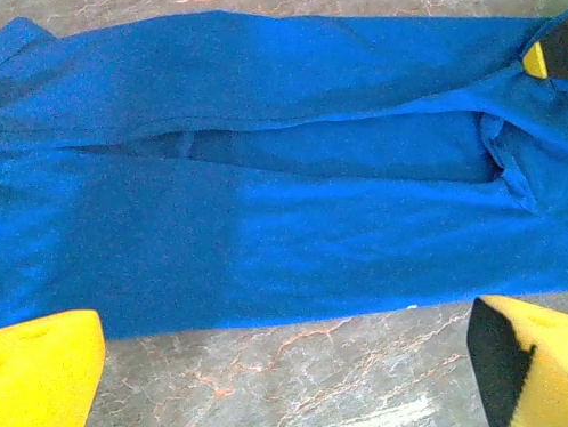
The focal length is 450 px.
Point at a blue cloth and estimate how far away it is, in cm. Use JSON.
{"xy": [209, 169], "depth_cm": 32.7}
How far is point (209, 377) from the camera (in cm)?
30.1
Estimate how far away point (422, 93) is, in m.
0.402
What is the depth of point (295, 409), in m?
0.310
